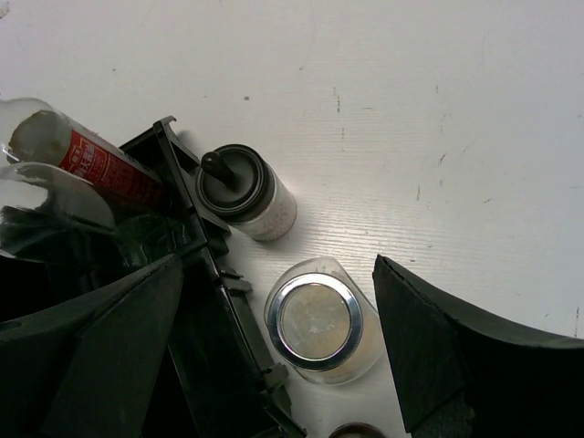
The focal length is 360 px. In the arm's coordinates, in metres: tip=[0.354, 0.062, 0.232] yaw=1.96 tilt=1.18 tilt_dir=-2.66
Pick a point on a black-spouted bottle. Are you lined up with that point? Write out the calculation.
Black-spouted bottle: pixel (242, 190)
Going straight down, the gripper lands at: (319, 291)
Error right in the picture ≈ -0.060 m
Error up in the picture ≈ 0.079 m
Picture right, in the arm's axes = (cos(yaw), sin(yaw)) = (cos(1.96), sin(1.96)) = (-0.379, 0.925)
Picture up, in the arm's axes = (-sin(yaw), cos(yaw)) = (-0.925, -0.379)
Move = error right · picture right + error up · picture up = -0.060 · (-0.379, 0.925) + 0.079 · (-0.925, -0.379) = (-0.050, -0.085) m
New position = tip + move = (0.354, 0.062) + (-0.050, -0.085) = (0.304, -0.023) m
Length of the move = √((-0.050)² + (-0.085)²) = 0.099 m
Lined up (within 0.02 m)? 0.099 ≥ 0.02, so no
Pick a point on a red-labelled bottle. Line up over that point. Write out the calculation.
Red-labelled bottle: pixel (96, 164)
Going straight down, the gripper lands at: (319, 291)
Error right in the picture ≈ -0.160 m
Error up in the picture ≈ 0.090 m
Picture right, in the arm's axes = (cos(yaw), sin(yaw)) = (cos(1.96), sin(1.96)) = (-0.379, 0.925)
Picture up, in the arm's axes = (-sin(yaw), cos(yaw)) = (-0.925, -0.379)
Move = error right · picture right + error up · picture up = -0.160 · (-0.379, 0.925) + 0.090 · (-0.925, -0.379) = (-0.023, -0.182) m
New position = tip + move = (0.354, 0.062) + (-0.023, -0.182) = (0.331, -0.120) m
Length of the move = √((-0.023)² + (-0.182)²) = 0.183 m
Lined up already (within 0.02 m)? 0.183 ≥ 0.02, so no
